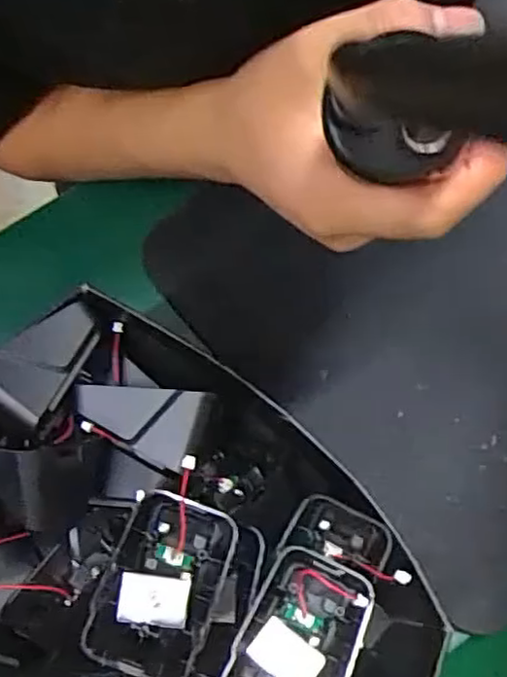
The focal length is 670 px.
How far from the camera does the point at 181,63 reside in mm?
304

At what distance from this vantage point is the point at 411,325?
1.347 ft

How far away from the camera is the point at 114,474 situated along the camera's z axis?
0.973 feet

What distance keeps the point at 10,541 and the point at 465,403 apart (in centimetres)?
26.2

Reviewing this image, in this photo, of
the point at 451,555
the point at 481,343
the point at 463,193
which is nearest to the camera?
the point at 463,193

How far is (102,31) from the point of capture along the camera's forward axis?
293mm

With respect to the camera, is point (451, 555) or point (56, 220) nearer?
point (451, 555)

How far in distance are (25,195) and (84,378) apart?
1.090 m

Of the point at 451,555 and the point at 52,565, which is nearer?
the point at 52,565

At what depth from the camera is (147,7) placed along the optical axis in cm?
28.9

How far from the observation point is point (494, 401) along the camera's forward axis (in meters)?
0.398

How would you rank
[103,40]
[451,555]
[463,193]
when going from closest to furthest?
[463,193] < [103,40] < [451,555]

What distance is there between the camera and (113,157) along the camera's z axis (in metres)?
0.365

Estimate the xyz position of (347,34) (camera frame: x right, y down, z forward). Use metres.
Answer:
(0.031, -0.103, 0.252)

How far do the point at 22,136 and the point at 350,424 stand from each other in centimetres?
26.7

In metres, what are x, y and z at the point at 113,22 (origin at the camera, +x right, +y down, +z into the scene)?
(-0.059, -0.128, 0.292)

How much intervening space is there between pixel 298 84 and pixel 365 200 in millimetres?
50

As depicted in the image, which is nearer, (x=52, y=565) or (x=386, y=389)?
(x=52, y=565)

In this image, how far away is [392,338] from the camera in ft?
1.335

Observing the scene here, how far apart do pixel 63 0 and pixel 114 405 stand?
0.168 m

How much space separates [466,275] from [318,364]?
10.6cm

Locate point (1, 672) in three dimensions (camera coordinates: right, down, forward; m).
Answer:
(-0.106, 0.140, 0.260)

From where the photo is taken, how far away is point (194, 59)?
0.304 metres
